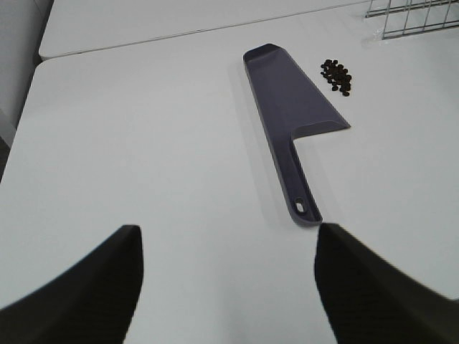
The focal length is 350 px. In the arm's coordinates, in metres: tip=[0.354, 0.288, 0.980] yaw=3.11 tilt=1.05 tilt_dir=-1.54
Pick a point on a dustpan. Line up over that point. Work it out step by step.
Dustpan: at (290, 125)
Going straight down, the gripper lands: below the picture
Gap right in the picture ≈ 0.071 m
Gap up in the picture ≈ 0.301 m
Picture right, in the arm's axes = (cos(yaw), sin(yaw)) = (cos(3.11), sin(3.11)) = (-1.000, 0.032)
Picture up, in the arm's axes = (-sin(yaw), cos(yaw)) = (-0.032, -1.000)
Move = gap right * picture right + gap up * picture up = 0.071 * (-1.000, 0.032) + 0.301 * (-0.032, -1.000) = (-0.081, -0.299) m
Goal = tip + move = (0.354, 0.288) + (-0.081, -0.299) = (0.273, -0.011) m
Distance to move = sqrt((-0.081)^2 + (-0.299)^2) = 0.310 m
Already lined up (within 0.02 m)? 0.310 >= 0.02, so no
